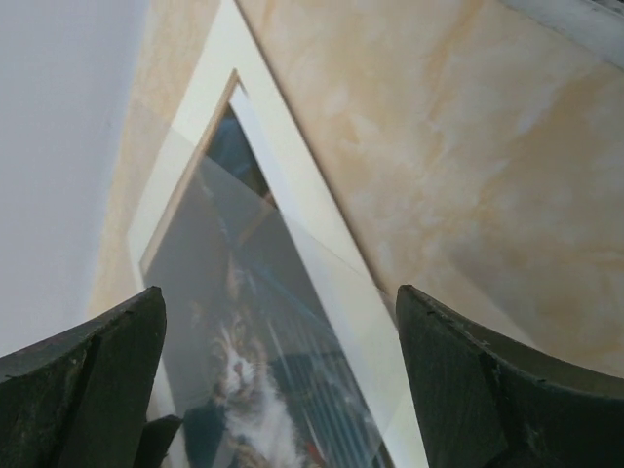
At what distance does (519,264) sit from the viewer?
0.460 feet

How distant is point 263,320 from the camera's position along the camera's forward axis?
0.26m

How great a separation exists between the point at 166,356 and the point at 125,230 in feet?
0.55

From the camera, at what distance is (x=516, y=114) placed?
140 millimetres

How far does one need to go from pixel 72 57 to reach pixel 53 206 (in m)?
0.21

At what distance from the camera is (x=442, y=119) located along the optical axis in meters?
0.16

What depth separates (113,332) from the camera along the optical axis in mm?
100

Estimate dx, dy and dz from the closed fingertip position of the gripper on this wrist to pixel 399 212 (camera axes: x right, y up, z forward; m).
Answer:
(0.047, 0.031, 0.029)

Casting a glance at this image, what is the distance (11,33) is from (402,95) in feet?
1.34

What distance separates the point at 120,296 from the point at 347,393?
396 millimetres

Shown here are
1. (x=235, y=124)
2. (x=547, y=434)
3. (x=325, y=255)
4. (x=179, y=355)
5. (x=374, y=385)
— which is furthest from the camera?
(x=179, y=355)

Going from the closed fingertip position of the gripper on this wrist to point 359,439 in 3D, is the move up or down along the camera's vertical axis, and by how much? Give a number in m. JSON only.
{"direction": "down", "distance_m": 0.075}

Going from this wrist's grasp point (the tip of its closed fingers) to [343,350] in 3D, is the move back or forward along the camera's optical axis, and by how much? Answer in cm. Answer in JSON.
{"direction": "forward", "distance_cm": 5.5}

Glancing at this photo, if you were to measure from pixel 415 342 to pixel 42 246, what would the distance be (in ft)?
2.00

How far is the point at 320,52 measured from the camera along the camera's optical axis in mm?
211

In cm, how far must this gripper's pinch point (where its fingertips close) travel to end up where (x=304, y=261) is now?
7.7

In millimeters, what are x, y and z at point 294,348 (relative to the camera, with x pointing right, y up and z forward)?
(-10, -63, 233)

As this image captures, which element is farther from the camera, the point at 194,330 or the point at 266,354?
the point at 194,330

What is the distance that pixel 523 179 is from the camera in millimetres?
139

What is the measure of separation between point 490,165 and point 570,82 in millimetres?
33

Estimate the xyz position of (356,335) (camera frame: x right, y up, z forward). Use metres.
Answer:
(0.020, -0.047, 0.197)

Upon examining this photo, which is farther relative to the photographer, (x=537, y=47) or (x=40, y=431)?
(x=537, y=47)

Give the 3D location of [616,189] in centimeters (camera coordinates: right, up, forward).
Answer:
(8.4, 1.2, 12.0)

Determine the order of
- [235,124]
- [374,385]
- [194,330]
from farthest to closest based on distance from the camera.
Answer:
1. [194,330]
2. [235,124]
3. [374,385]

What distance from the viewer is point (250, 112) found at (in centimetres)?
26.2

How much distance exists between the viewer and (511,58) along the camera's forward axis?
0.462 ft

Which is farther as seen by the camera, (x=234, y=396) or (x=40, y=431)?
(x=234, y=396)
